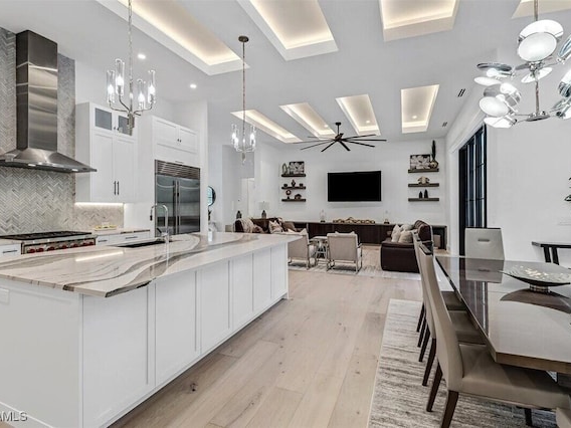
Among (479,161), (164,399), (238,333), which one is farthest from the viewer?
(479,161)

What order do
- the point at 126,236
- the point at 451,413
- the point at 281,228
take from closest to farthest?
the point at 451,413 → the point at 126,236 → the point at 281,228

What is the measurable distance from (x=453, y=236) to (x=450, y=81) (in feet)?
13.6

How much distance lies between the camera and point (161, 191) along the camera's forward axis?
5.09m

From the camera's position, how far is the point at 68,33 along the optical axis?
359 cm

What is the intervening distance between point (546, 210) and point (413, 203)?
599 cm

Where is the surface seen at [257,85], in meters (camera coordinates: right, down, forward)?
(-0.44, -2.06, 5.14)

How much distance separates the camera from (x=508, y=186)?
4086 millimetres

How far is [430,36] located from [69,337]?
170 inches

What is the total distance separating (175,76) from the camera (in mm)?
4750

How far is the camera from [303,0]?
3.37 metres

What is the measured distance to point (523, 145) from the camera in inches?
159

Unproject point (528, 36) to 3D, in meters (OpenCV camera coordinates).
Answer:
(1.54, -1.12, 2.07)

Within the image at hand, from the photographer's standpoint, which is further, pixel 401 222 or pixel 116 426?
pixel 401 222

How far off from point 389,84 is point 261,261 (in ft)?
11.8

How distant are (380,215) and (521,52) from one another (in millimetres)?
8404

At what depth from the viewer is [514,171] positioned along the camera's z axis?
4.06 meters

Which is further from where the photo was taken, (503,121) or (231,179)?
(231,179)

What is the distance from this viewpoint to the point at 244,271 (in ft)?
10.6

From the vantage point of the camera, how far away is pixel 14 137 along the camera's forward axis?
3.66 m

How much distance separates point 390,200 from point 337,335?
7694 mm

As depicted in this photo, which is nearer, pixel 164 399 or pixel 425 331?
pixel 164 399

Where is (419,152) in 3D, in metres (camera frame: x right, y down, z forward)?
(4.09, -1.89, 9.87)
